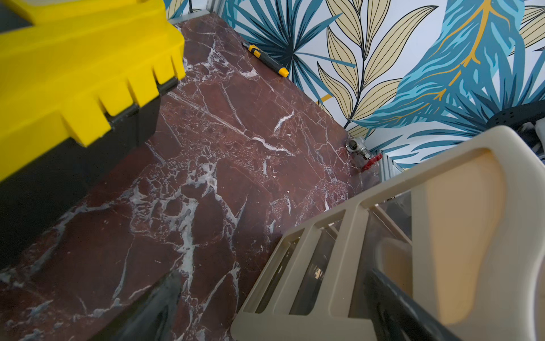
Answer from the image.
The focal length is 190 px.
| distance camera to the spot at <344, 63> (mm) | 594 |
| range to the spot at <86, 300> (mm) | 187 |
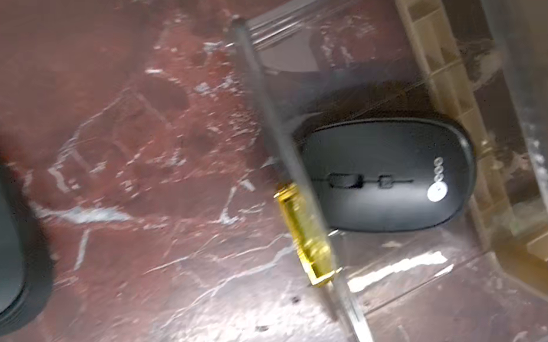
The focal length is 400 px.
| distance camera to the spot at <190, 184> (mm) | 223 |
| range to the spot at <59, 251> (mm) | 211 |
